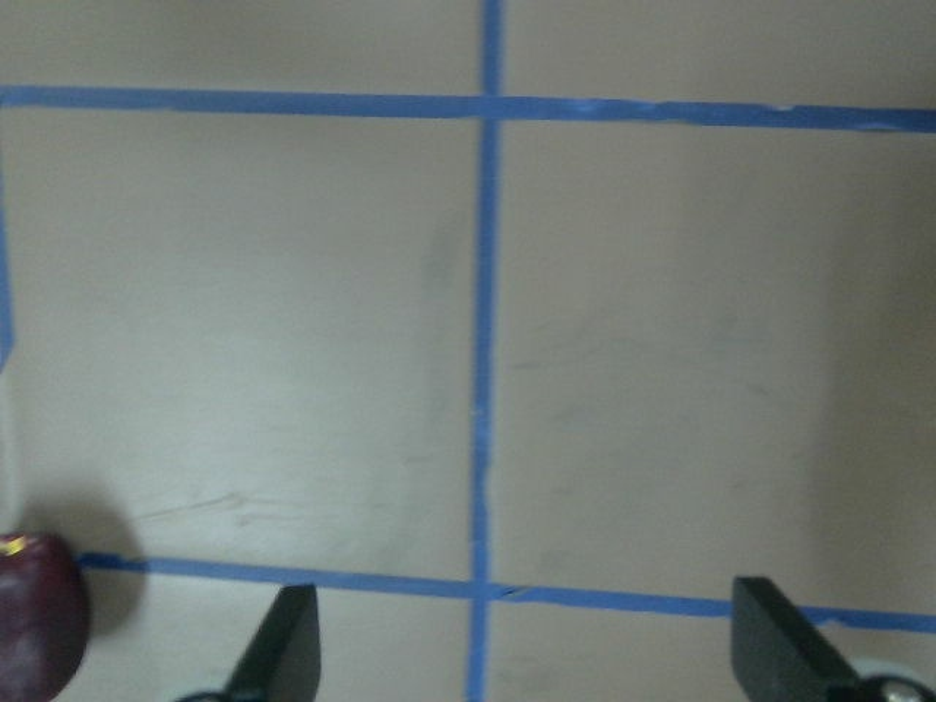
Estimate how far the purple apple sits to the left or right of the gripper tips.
Relative to the jaws, the side-to-side position of the purple apple is 22.5 centimeters left.
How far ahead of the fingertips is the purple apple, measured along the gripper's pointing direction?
Counting only the direction the gripper points, the purple apple is ahead of the jaw tips by 16.4 centimeters.
